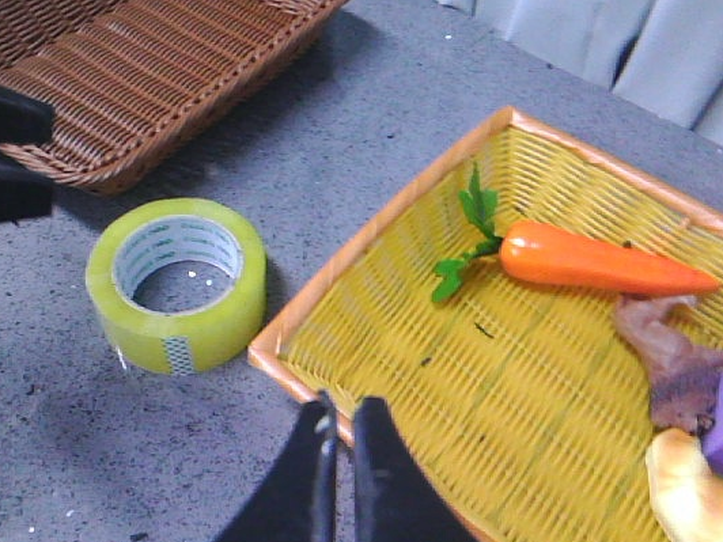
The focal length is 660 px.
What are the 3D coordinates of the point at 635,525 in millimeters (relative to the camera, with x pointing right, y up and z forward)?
(154, -143, 386)

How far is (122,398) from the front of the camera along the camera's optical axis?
0.413 metres

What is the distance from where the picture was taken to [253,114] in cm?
57.4

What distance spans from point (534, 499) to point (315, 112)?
36.2cm

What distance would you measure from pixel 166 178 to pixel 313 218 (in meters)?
0.122

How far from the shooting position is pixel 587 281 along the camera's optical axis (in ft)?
1.496

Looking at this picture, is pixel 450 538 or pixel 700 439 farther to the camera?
pixel 700 439

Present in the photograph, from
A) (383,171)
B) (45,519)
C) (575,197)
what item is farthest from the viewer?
(383,171)

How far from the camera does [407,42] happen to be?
2.145ft

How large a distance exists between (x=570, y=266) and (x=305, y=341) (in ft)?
0.616

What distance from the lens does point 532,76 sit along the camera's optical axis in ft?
2.086

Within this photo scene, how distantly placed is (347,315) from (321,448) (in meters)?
0.321

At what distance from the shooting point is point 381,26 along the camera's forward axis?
26.26 inches

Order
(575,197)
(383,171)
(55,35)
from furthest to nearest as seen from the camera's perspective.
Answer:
(55,35), (383,171), (575,197)

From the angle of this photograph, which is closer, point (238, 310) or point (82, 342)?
point (238, 310)

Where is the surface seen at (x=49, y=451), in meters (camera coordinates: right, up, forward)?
(-0.184, -0.106, 0.389)

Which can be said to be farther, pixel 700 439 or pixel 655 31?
pixel 655 31

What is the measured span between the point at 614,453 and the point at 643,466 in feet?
0.056

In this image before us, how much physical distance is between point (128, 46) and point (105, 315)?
31.1 centimetres

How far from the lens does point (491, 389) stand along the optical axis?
42.9cm

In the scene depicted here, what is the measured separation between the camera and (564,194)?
493 millimetres

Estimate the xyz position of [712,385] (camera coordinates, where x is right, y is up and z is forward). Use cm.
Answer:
(21.1, -6.8, 41.1)

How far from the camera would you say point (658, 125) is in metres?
0.608
